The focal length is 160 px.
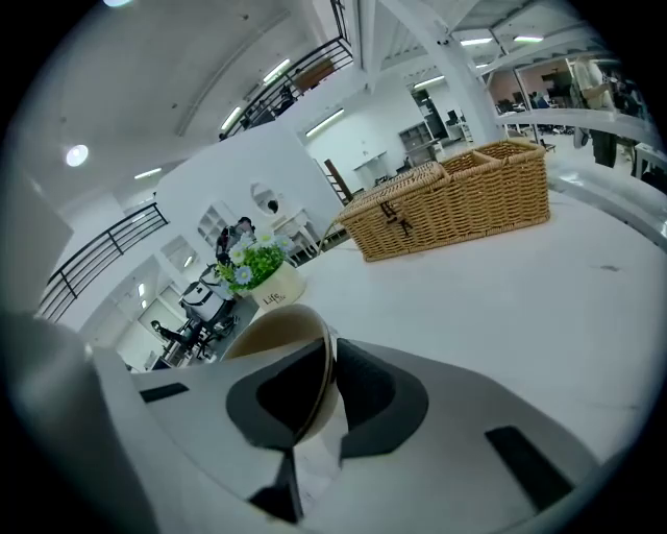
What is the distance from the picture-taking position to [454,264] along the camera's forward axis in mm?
169

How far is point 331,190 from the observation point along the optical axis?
2339 mm

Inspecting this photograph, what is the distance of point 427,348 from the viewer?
11.9 cm

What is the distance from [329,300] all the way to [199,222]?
12.677 ft

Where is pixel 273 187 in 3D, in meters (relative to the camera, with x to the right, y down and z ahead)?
(-0.996, -1.272, 2.360)

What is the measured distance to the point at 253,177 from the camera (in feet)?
7.48

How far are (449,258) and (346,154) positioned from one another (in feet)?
15.91

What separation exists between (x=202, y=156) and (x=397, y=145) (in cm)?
464.1

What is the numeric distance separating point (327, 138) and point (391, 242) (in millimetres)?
4972

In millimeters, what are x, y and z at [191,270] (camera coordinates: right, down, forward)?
(-3903, 185, 3432)

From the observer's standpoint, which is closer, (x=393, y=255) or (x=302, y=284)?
(x=393, y=255)

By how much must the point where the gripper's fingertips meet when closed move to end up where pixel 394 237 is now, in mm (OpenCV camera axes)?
(102, -95, 128)

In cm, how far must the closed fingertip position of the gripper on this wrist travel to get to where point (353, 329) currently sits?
9.4

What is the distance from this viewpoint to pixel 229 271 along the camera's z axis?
28.4cm

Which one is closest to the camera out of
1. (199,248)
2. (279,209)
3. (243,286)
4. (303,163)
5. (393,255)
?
(393,255)

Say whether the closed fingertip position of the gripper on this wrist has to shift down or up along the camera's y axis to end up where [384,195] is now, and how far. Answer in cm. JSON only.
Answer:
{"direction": "up", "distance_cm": 14.9}

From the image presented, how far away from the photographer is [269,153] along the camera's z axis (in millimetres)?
2074

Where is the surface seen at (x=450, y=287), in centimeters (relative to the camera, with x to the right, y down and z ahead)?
(13.1, 2.6, 15.1)

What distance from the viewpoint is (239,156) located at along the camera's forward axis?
2088 mm

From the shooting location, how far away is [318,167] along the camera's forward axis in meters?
2.17

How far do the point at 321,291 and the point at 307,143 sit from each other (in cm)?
507.2

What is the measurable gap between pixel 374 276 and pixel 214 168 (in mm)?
3440

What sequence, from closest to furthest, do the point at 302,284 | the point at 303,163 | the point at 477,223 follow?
the point at 477,223
the point at 302,284
the point at 303,163

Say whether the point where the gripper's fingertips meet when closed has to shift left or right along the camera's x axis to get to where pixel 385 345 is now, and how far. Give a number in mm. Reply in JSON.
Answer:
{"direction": "right", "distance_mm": 60}

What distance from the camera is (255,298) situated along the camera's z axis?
33.7cm

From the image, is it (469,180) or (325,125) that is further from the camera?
(325,125)
